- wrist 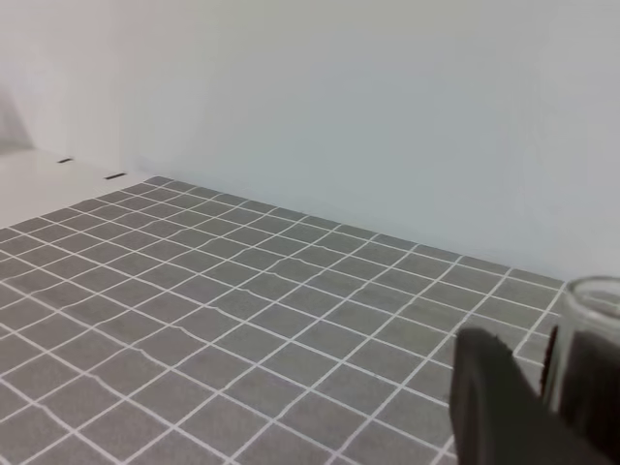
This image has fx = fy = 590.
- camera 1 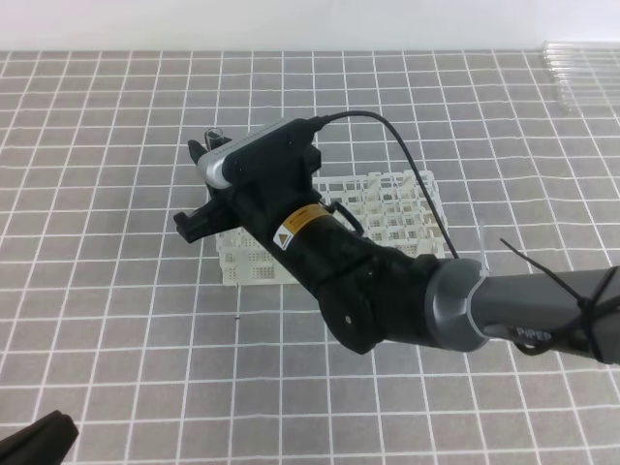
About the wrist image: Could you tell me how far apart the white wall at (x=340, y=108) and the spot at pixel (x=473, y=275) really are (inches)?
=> ~8.6 in
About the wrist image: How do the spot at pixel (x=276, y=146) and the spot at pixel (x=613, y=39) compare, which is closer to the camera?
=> The spot at pixel (x=613, y=39)
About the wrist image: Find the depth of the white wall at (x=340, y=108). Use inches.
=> ~24.1 in
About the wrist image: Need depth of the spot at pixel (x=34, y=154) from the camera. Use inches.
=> ~39.7 in
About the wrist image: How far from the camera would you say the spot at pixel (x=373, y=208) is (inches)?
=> ~24.9 in
